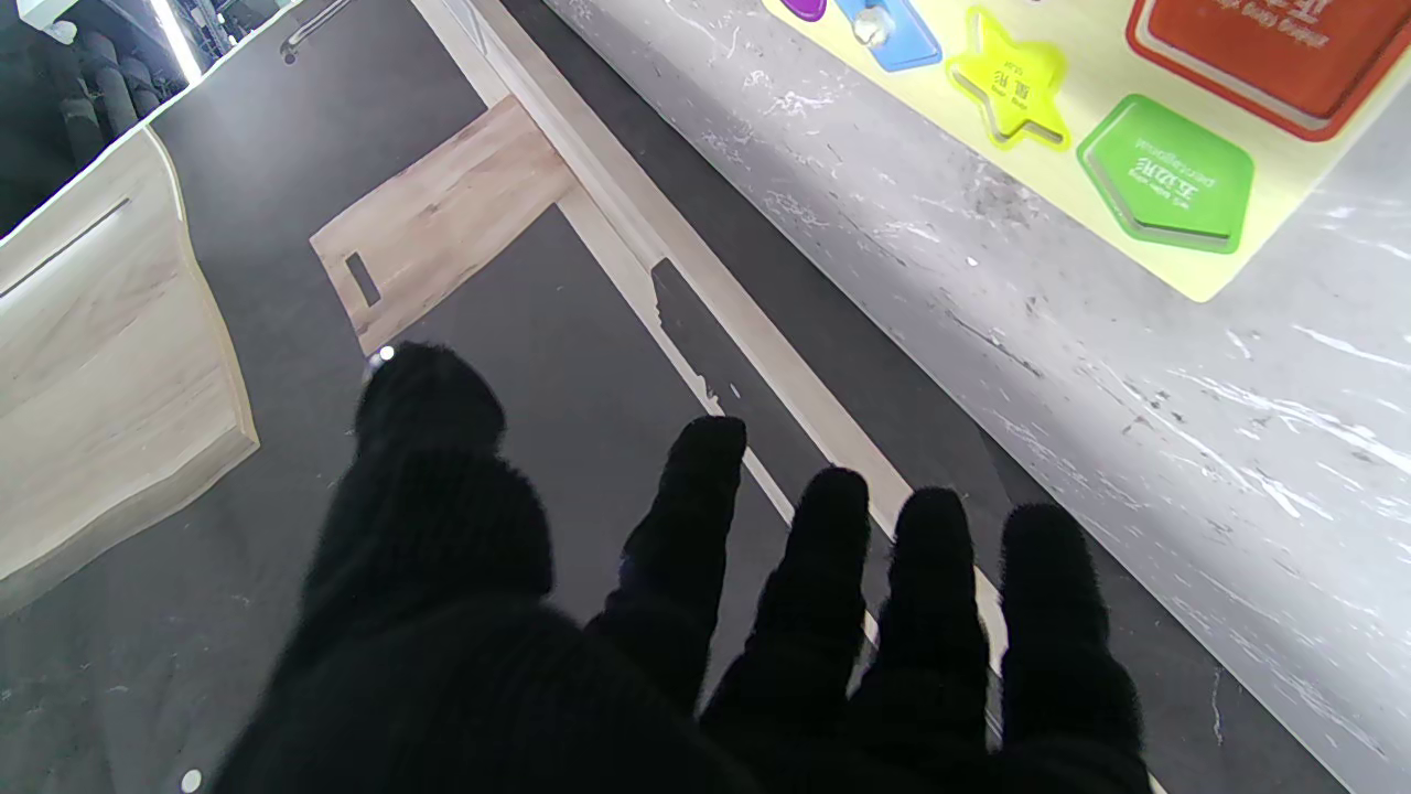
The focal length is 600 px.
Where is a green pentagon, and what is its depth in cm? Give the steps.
Pixel: (1169, 182)
Opposite edges: (1086, 138), (1243, 223)
Apparent size = sqrt((1243 - 1086)^2 + (223 - 138)^2) = 179 px
Actual size ≈ 4.6 cm
Depth = focal length * actual size / apparent size = 600 * 4.6 / 179 = 15.4 cm
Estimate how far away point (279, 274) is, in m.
0.68
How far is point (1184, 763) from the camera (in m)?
0.38
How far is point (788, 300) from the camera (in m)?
0.56
